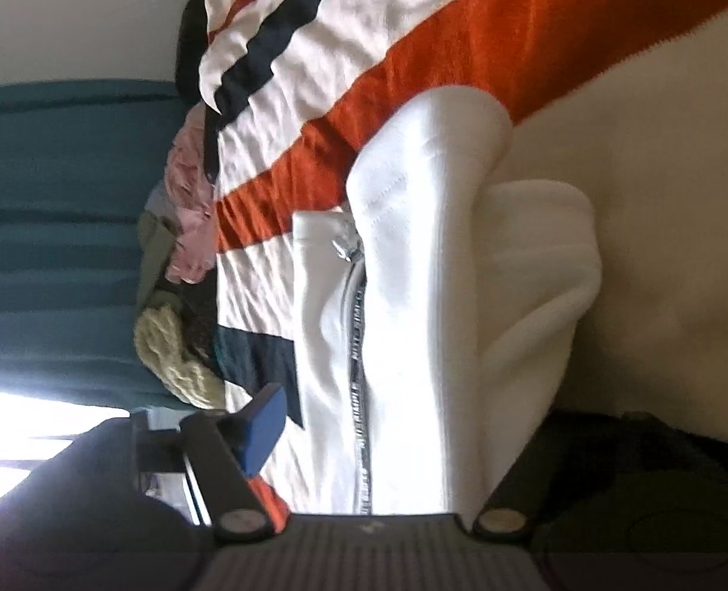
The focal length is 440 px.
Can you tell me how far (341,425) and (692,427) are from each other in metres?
0.24

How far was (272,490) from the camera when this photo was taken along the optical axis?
53.7 cm

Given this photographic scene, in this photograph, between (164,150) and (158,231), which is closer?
(158,231)

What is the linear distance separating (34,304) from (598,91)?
6.250 feet

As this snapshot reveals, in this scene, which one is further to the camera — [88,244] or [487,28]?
[88,244]

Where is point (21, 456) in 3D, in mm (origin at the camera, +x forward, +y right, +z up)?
(1473, -1561, -737)

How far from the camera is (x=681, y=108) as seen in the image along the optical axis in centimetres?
9.3

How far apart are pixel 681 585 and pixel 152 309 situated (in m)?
1.63

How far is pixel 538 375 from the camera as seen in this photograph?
0.10 m

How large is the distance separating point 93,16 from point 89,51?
235 mm

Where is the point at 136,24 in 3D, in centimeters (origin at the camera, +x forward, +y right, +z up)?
(130.5, -88.0, 103.4)

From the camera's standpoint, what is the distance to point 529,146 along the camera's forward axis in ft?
0.51

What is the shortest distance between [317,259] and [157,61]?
1.83 m

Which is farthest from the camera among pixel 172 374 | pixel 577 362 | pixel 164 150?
pixel 164 150

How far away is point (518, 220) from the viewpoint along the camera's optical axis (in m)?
0.10

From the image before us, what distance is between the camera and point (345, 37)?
0.988 ft

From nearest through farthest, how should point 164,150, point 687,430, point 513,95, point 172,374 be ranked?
point 687,430 → point 513,95 → point 172,374 → point 164,150

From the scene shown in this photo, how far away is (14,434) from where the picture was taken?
1.47 meters

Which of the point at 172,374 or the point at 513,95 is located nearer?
the point at 513,95

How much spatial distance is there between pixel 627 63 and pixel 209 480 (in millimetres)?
156

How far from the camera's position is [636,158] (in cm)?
11.1

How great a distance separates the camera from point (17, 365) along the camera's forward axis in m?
1.35

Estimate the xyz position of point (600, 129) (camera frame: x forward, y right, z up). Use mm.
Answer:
(122, 76, 54)
